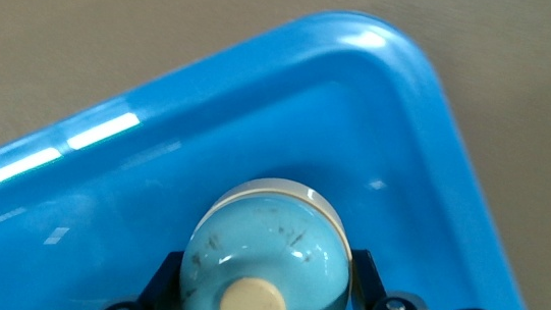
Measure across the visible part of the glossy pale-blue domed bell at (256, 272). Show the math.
Physical size ≈ 5.6 cm
Edges: (180, 272), (351, 272)
Apparent size = 351 - 180 = 171 px
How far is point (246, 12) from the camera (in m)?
0.164
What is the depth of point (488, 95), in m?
0.164
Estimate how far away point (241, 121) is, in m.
0.164
